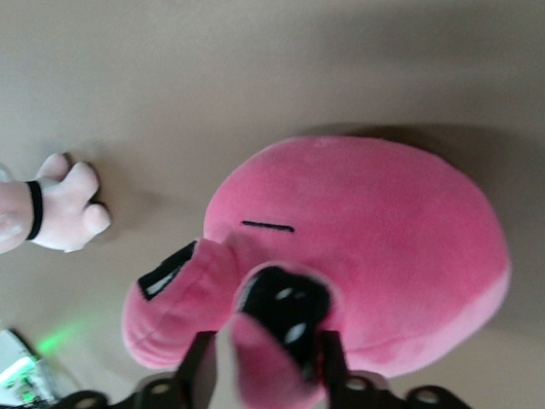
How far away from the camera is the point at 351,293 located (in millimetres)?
173

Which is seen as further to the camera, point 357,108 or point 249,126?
point 249,126

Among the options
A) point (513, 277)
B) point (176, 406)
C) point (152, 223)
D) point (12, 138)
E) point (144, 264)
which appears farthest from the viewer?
point (12, 138)

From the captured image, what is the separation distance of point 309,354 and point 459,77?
188mm

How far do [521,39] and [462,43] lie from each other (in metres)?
0.031

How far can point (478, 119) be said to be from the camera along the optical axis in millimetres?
237

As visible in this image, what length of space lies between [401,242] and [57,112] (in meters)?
0.482

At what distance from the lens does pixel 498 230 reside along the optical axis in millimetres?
206

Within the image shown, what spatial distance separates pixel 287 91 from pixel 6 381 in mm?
1119

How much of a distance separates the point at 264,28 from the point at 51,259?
62.9cm

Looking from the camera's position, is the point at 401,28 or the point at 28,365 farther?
the point at 28,365

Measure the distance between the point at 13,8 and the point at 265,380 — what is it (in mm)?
527

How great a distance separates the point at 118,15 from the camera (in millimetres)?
379

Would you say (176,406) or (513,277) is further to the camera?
(513,277)

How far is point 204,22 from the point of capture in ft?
1.066

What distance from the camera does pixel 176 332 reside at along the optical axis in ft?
0.584

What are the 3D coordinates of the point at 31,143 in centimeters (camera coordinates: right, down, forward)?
(-34.5, -8.8, 58.4)

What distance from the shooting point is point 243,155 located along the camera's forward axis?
36.0 cm

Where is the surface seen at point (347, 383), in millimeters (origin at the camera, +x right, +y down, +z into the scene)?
(22, 52, 115)

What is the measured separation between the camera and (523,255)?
25.4 centimetres

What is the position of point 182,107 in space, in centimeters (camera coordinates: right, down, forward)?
(-8.5, -9.2, 38.0)

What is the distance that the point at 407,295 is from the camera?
0.568 ft

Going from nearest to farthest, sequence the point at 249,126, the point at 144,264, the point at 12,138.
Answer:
the point at 249,126 → the point at 144,264 → the point at 12,138
